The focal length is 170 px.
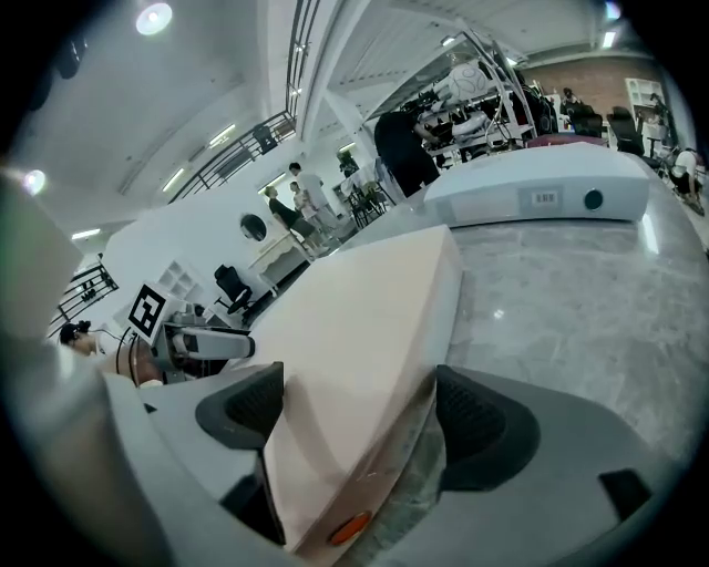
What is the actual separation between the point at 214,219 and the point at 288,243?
1.540 meters

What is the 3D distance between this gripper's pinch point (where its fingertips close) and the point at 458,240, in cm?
22.3

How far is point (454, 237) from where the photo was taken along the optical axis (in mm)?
228

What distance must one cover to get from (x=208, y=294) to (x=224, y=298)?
0.321 m

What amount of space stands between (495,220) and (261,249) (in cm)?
342.3

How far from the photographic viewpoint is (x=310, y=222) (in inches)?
120.47

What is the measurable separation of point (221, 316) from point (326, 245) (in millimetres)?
2459

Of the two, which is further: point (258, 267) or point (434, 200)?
point (258, 267)

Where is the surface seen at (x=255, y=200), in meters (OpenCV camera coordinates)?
(-1.895, -1.563, 2.628)

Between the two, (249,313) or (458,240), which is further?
(249,313)

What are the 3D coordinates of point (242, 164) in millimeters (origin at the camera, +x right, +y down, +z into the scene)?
(-3105, -3253, 3379)

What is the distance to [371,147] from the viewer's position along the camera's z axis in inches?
82.77

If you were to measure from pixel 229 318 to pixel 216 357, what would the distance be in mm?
3439

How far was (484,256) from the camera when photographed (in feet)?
0.560

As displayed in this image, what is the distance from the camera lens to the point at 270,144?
3505 mm

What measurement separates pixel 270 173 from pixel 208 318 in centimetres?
384.5

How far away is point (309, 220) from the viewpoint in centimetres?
304.6

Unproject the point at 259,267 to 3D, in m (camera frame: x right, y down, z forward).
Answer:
(-1.714, -0.308, 2.680)

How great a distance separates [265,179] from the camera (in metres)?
3.707

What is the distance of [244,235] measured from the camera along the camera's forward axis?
2.707 metres

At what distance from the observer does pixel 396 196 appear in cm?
250.8

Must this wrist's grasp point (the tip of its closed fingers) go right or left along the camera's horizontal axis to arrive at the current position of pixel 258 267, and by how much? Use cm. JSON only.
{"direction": "left", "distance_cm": 172.6}

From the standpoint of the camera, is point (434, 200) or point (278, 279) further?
point (278, 279)

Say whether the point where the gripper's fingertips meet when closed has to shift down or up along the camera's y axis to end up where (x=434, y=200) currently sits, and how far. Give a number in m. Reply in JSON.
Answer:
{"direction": "up", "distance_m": 0.180}

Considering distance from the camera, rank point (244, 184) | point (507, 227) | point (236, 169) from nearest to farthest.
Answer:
point (507, 227) → point (244, 184) → point (236, 169)

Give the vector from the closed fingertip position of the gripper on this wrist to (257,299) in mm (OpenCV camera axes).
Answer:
(-2026, 245, 2992)

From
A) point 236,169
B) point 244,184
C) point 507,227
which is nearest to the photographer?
point 507,227
